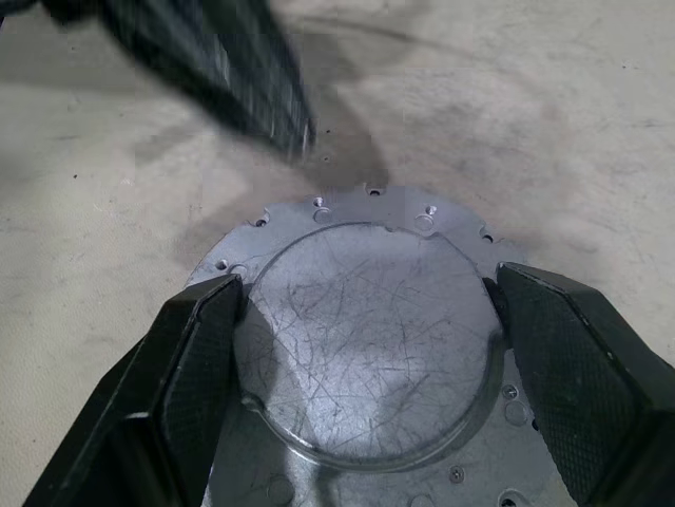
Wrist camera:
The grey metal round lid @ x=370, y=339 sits 3.7 in from the camera.
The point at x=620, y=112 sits 7.1 in from the camera.
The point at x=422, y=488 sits 3.2 in from the camera.
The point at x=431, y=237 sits 4.4 in from the camera.
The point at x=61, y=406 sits 4.5 in from the camera.
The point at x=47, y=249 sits 5.5 in from the camera.
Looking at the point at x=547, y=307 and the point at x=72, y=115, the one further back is the point at x=72, y=115.
